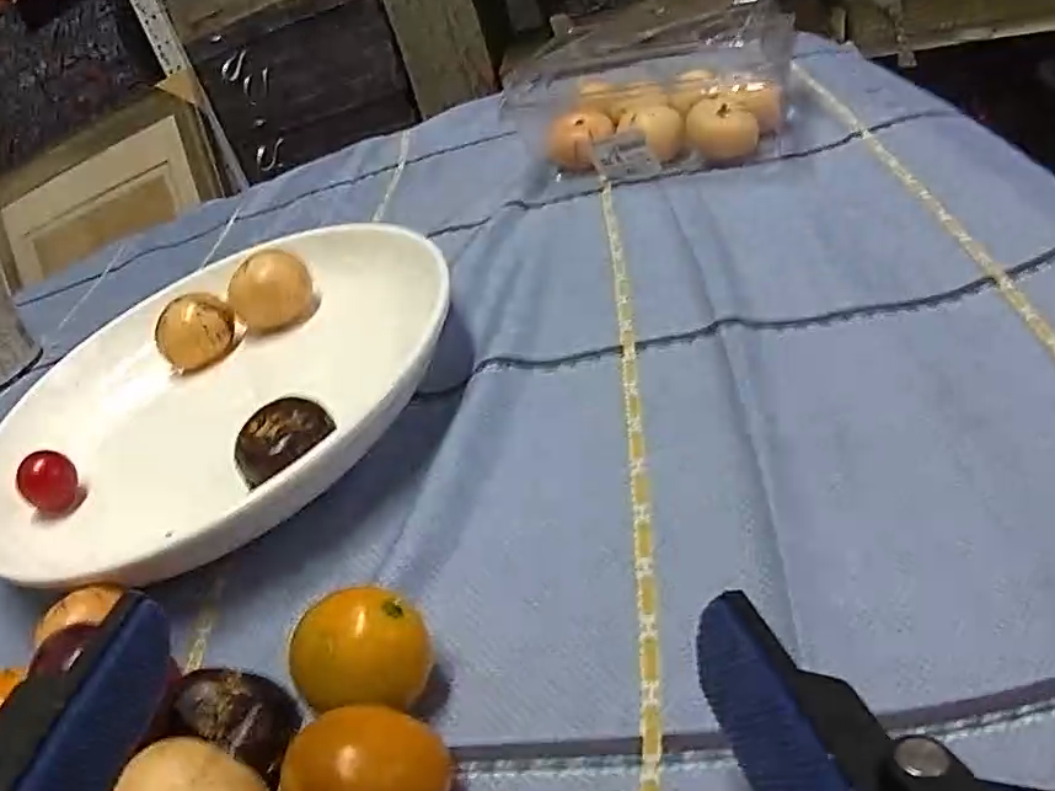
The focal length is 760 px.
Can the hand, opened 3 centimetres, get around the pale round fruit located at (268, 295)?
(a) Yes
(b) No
(b) No
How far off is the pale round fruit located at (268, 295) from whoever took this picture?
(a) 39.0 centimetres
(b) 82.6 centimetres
(a) 39.0 centimetres
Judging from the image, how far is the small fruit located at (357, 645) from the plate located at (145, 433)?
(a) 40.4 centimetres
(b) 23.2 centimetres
(b) 23.2 centimetres
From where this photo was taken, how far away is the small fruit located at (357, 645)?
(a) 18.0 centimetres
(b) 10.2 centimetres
(a) 18.0 centimetres
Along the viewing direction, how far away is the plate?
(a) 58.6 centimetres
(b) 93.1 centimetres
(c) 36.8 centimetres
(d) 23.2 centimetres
(c) 36.8 centimetres
